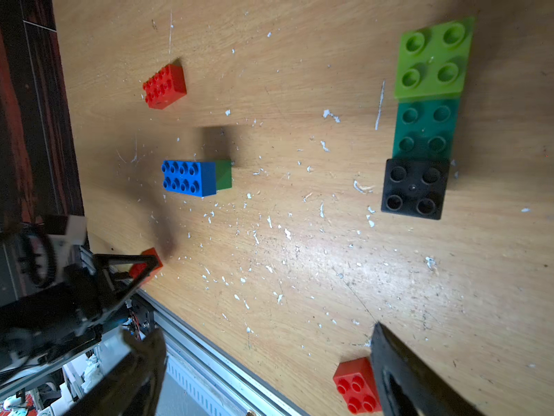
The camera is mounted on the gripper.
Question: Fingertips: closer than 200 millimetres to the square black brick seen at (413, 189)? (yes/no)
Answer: yes

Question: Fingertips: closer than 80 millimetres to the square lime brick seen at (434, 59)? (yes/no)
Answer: no

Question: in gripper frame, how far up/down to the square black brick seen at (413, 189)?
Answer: up: 36 millimetres

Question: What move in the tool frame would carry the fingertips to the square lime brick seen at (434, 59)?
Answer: right: 87 millimetres, then up: 98 millimetres, then forward: 77 millimetres

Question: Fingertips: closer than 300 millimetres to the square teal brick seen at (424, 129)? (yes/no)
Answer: yes

